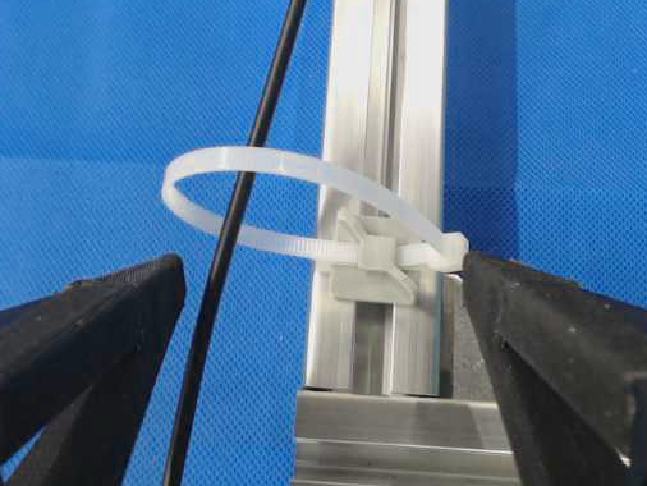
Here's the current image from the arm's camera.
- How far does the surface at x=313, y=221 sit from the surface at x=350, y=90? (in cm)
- 3.6 cm.
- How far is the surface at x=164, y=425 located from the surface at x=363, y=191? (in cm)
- 8.8 cm.
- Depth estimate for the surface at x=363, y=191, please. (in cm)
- 14.9 cm.
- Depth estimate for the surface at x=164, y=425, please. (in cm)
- 20.2 cm.
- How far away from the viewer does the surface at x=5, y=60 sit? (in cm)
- 24.2 cm.
